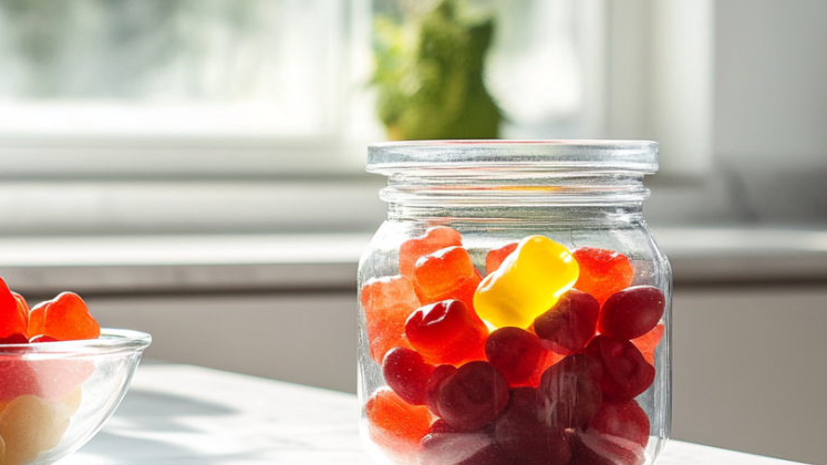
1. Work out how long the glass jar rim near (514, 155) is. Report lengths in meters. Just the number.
0.073
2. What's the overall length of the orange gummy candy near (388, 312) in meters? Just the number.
0.022
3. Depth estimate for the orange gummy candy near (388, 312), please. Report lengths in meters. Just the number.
0.501
